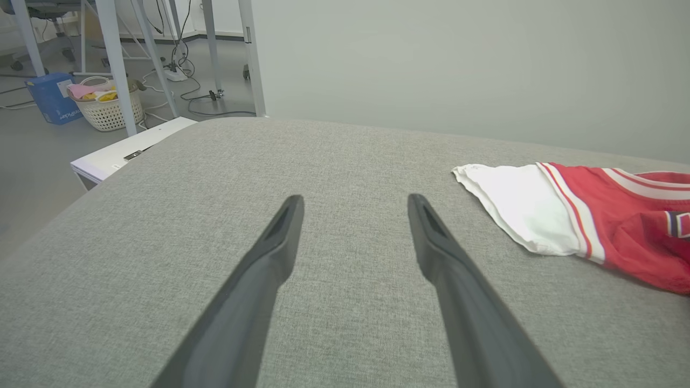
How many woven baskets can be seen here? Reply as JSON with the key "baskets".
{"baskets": 1}
In this image, which is closer: the surface at (614, 249) or the laundry basket @ (108, 105)?
I'd say the surface at (614, 249).
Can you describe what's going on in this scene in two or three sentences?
A broad surface covered in grey fabric fills most of the view, with a piece of red and white fabric that looks like clothing lying at the right. Two dark gripper fingers reach in from the bottom. In the background at the upper left are a woven basket, a blue box, table legs and cables on a grey floor.
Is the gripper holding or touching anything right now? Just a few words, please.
No, nothing between its fingers.
